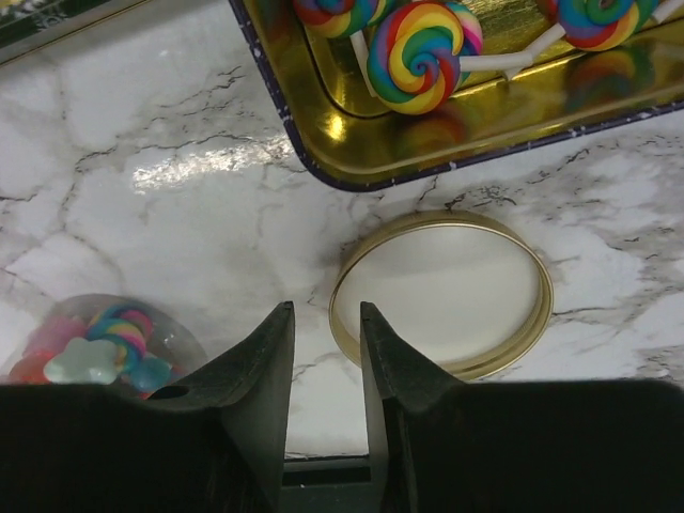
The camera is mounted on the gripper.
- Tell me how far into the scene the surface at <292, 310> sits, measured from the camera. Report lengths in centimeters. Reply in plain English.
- I'd estimate 13.9 centimetres.
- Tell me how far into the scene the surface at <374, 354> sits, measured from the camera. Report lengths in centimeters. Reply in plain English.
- I'd estimate 9.7 centimetres.
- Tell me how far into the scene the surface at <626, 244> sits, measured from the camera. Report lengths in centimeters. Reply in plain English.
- I'd estimate 15.3 centimetres.
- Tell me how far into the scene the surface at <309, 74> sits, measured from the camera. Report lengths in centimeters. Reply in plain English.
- I'd estimate 11.3 centimetres.
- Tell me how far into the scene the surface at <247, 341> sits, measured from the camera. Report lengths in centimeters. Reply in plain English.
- I'd estimate 10.7 centimetres.
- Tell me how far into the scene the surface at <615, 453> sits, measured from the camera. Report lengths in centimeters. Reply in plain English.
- I'd estimate 3.1 centimetres.
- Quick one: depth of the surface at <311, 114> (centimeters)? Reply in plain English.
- Approximately 9.7 centimetres.
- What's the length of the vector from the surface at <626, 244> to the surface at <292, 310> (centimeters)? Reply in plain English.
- Roughly 12.4 centimetres.
